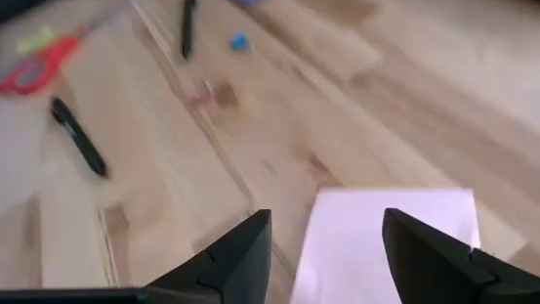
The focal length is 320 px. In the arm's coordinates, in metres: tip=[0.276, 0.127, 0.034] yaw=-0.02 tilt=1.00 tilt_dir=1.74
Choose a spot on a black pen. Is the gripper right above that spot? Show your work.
Black pen: at (60, 111)
Going straight down, the gripper lands at: (356, 269)
Error right in the image: about -0.258 m
Error up in the image: about 0.163 m
Image right, in the arm's axes = (cos(yaw), sin(yaw)) = (cos(-0.02), sin(-0.02)) = (1.000, -0.020)
Image up, in the arm's axes = (-sin(yaw), cos(yaw)) = (0.020, 1.000)
Move = error right * image right + error up * image up = -0.258 * (1.000, -0.020) + 0.163 * (0.020, 1.000) = (-0.255, 0.168) m
Target = tip + move = (0.276, 0.127) + (-0.255, 0.168) = (0.021, 0.295) m
Distance to move = sqrt((-0.255)^2 + 0.168^2) = 0.305 m
Lined up (within 0.02 m)? 0.305 >= 0.02, so no
